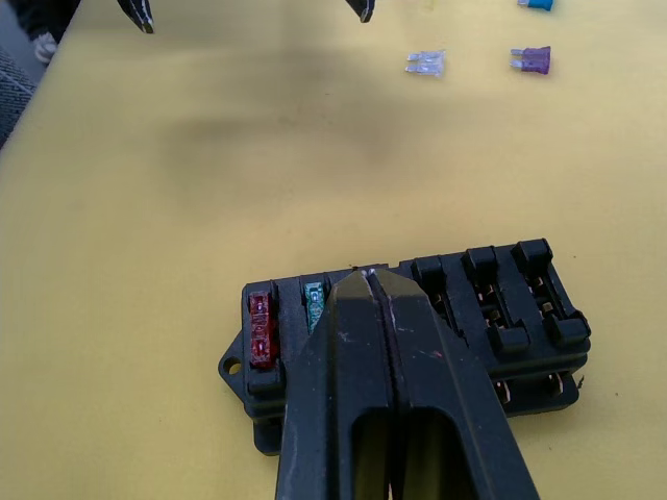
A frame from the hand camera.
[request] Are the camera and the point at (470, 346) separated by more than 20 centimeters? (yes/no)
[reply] No.
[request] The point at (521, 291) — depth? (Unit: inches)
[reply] 4.5 inches or so.
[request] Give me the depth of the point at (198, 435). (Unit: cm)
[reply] It's about 12.4 centimeters away.
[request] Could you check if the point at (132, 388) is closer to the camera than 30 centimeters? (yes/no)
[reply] Yes.
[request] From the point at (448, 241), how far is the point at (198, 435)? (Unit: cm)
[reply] Approximately 11.1 centimeters.
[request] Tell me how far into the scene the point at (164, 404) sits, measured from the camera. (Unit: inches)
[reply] 5.0 inches, roughly.
